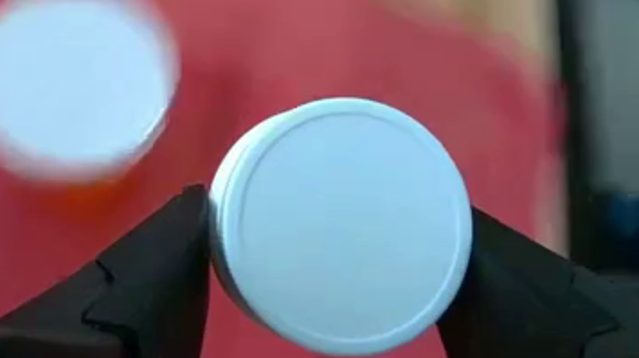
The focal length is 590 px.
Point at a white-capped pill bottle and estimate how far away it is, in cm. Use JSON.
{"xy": [342, 223], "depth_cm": 7.8}
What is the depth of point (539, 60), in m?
0.262
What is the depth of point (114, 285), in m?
0.068
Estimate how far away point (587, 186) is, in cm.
24.6
